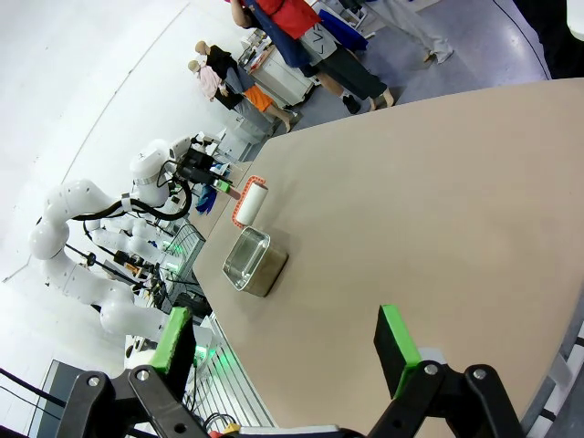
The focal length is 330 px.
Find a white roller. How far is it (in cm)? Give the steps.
Position in the image: (254, 198)
Edge pixels: (242, 223), (260, 186)
Size in pixels = sqrt((260 - 242)**2 + (223 - 186)**2) = 41 px
Real size ~ 9.8 cm
Depth = focal length * real size / size in pixels = 330 * 9.8 / 41 = 78.9 cm
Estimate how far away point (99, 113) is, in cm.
377.9
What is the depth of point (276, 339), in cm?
55.1
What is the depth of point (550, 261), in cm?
24.8
